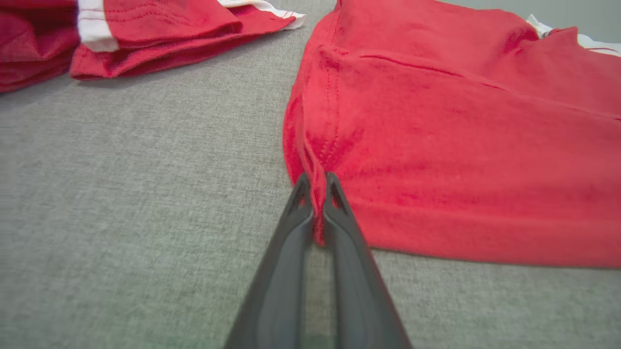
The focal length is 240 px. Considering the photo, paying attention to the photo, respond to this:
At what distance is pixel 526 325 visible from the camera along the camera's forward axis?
79mm

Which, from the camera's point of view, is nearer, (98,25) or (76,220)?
(76,220)

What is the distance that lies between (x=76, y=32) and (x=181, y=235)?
0.464 ft

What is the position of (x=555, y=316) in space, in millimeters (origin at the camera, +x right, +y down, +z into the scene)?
(90, 55, 81)

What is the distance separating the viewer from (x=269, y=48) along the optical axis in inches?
6.46

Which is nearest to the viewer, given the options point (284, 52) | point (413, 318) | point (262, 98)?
point (413, 318)

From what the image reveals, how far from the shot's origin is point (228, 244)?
8.7 centimetres

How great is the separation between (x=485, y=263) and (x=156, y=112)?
166 millimetres

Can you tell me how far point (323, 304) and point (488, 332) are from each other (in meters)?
0.058

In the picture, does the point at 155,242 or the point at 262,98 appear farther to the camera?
the point at 262,98

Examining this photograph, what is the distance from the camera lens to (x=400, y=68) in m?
0.126

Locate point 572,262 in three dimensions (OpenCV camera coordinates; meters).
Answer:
(0.109, 0.040, 0.092)

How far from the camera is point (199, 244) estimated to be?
8.6cm

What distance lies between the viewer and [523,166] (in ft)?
0.361

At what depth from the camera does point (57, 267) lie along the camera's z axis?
0.256 ft

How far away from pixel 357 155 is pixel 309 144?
2.3 cm

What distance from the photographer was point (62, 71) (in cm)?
13.5

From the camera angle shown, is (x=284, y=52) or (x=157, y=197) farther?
(x=284, y=52)

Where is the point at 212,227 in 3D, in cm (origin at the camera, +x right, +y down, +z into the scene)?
(-3.8, 2.3, 9.0)

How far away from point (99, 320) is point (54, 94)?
13.1cm

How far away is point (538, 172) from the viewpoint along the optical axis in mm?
109

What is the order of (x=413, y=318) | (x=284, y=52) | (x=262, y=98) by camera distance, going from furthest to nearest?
1. (x=284, y=52)
2. (x=262, y=98)
3. (x=413, y=318)

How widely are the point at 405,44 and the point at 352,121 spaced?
0.083 m
